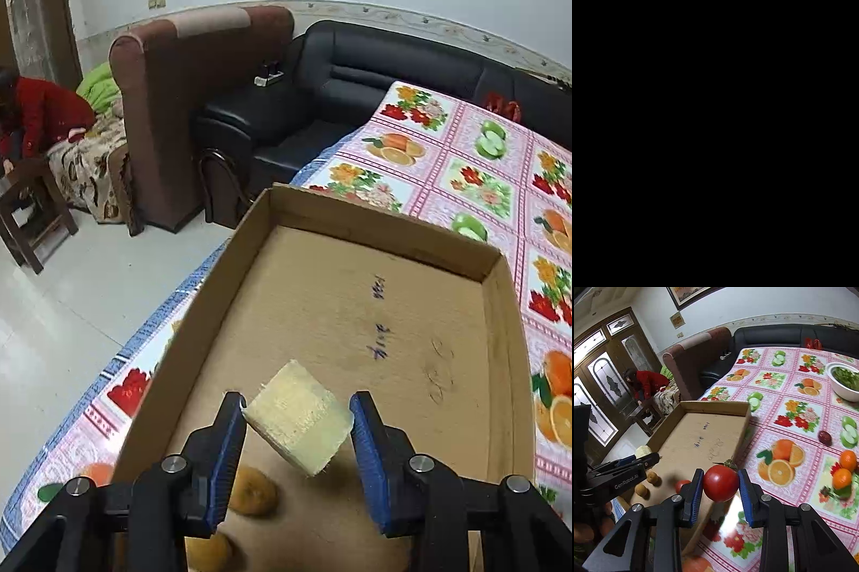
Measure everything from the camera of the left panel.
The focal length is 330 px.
the pale block near column 297, row 425 breadth (m):
0.033
distance between the pale block near column 297, row 425 and the tabletop near column 486, row 189 (m):
0.401
